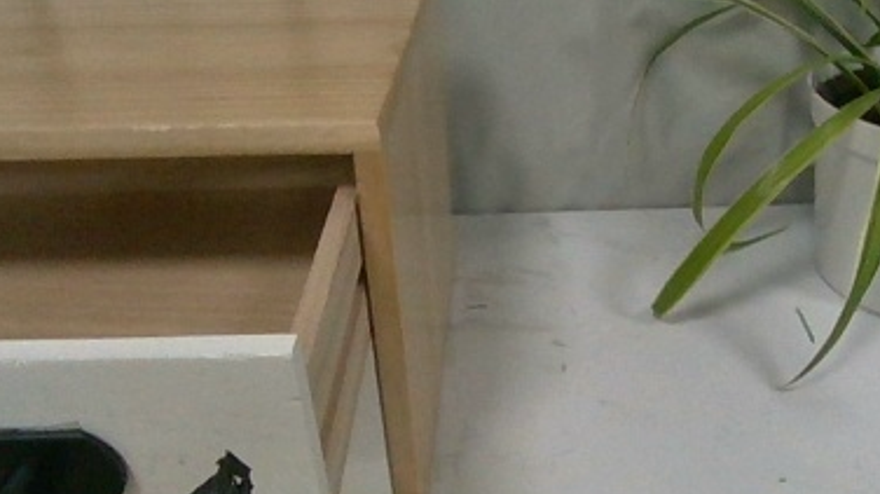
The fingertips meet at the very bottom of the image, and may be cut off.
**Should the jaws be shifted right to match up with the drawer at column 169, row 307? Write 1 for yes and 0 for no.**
0

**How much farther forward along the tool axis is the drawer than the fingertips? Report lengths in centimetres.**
About 24.1 centimeters

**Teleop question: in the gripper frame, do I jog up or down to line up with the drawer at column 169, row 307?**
Down

